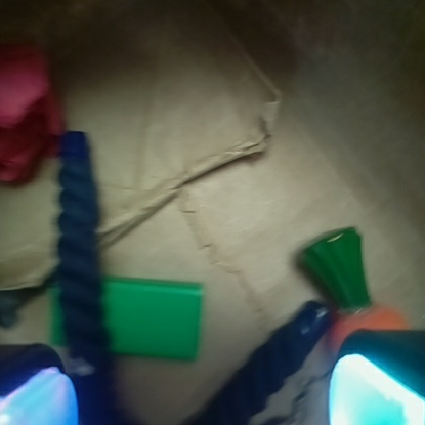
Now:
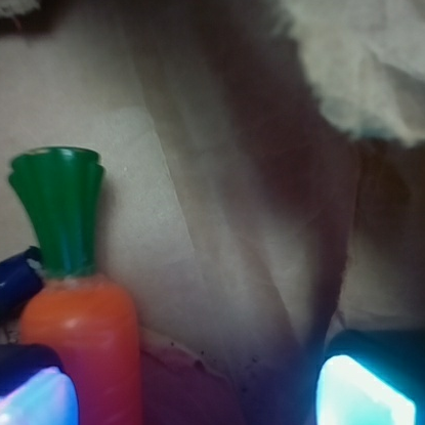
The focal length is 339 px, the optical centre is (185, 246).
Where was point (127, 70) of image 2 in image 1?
[325, 163]
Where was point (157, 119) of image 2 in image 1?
[355, 190]
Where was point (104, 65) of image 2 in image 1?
[309, 164]
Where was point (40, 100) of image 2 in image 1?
[273, 201]
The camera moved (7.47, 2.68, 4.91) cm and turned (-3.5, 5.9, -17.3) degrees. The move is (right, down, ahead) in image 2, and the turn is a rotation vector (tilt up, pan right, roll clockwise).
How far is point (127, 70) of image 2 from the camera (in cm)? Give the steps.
Match in image 1: (325, 163)
Lens distortion: too large to triangulate
Depth ≈ 10.4 cm
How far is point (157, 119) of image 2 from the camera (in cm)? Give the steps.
Match in image 1: (355, 190)
Lens distortion: small
Without the rotation = (355, 190) rotated by (3.5, -5.9, 17.3) degrees = (326, 218)
Parallax in x = 326 − 157 = 169 px
Pixels from centre = 326 − 185 = 141 px
Depth = (focal length × move right − pixels from centre × move ahead) ÷ parallax = (339 × 7.47 − 141 × 4.91) ÷ 169 = (2532.33 − 692.31) ÷ 169 = 1840.02 ÷ 169 = 10.9 cm
